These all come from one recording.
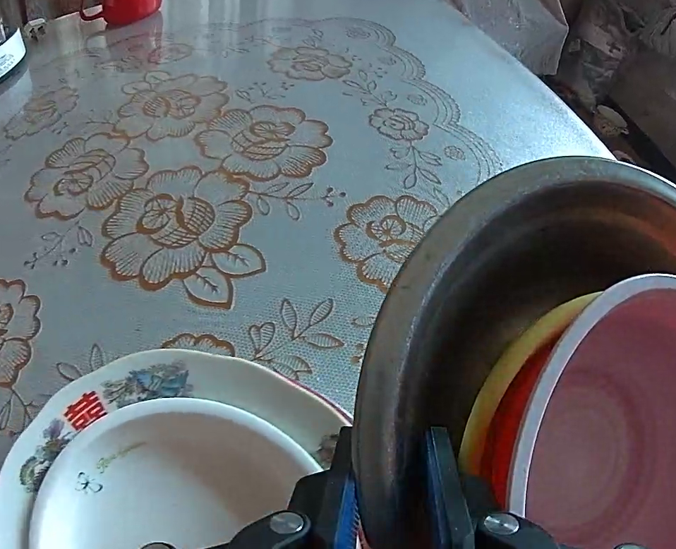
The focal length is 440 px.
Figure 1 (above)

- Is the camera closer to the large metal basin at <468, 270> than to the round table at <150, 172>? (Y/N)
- Y
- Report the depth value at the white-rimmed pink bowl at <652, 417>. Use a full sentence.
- The range from the camera to the white-rimmed pink bowl at <652, 417> is 12.6 cm.
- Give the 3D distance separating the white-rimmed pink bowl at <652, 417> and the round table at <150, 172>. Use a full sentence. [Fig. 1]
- A straight line from the white-rimmed pink bowl at <652, 417> to the round table at <150, 172> would be 37.2 cm long.
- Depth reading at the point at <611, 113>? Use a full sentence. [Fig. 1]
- The scene depth at the point at <611, 113> is 199.1 cm.
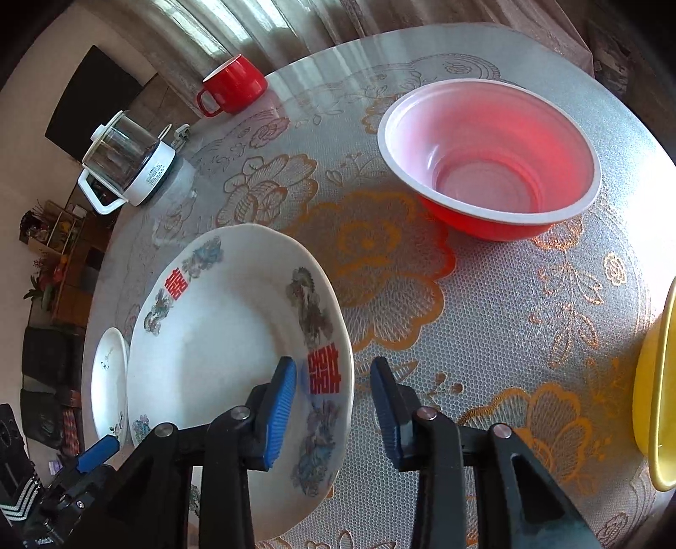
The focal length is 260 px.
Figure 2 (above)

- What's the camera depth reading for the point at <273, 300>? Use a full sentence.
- The depth of the point at <273, 300> is 15.1 cm.
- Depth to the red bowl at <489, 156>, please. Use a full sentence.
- From where the picture was taken, the red bowl at <489, 156> is about 13.4 cm away.
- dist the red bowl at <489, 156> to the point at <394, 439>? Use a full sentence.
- A straight line from the red bowl at <489, 156> to the point at <394, 439> would be 17.5 cm long.
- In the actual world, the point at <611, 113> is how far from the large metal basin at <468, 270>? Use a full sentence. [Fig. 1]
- The segment joining the point at <611, 113> and the large metal basin at <468, 270> has a length of 257.1 cm.
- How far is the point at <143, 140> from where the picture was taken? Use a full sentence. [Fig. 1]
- The camera is separated from the point at <143, 140> by 35.3 cm.
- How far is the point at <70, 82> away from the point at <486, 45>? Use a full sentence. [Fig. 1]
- The vector from the point at <70, 82> to the point at <486, 45> has a length of 56.8 cm.
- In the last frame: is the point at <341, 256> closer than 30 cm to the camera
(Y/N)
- Y
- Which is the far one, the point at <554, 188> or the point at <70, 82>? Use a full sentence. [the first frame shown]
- Between the point at <554, 188> and the point at <70, 82>, the more distant from the lens is the point at <70, 82>.
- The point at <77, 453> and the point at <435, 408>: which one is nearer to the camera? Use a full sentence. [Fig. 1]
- Between the point at <77, 453> and the point at <435, 408>, the lens is nearest to the point at <435, 408>.
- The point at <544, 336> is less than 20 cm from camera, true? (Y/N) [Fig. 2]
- Y
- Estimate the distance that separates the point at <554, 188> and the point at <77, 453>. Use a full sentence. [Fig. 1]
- distance from the point at <554, 188> to the point at <77, 453> is roughly 22.3 cm
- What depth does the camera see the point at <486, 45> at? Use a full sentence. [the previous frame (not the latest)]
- From the look of it, the point at <486, 45> is 56.8 cm from the camera.
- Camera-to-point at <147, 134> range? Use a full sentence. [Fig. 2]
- The image puts the point at <147, 134> at a depth of 30.7 cm.
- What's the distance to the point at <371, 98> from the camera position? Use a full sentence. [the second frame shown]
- The scene depth at the point at <371, 98> is 21.5 cm.
